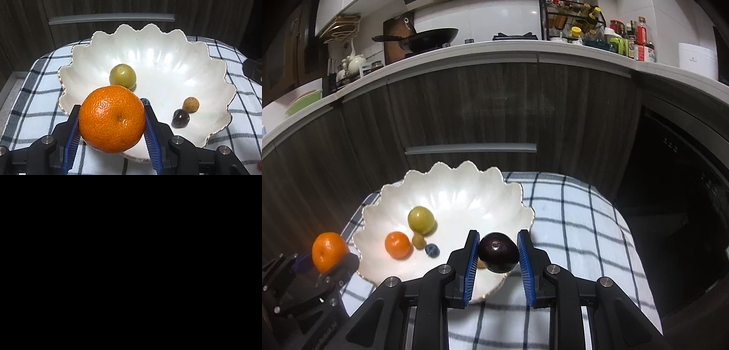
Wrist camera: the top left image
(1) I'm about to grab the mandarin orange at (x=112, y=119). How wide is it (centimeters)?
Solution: 4.0
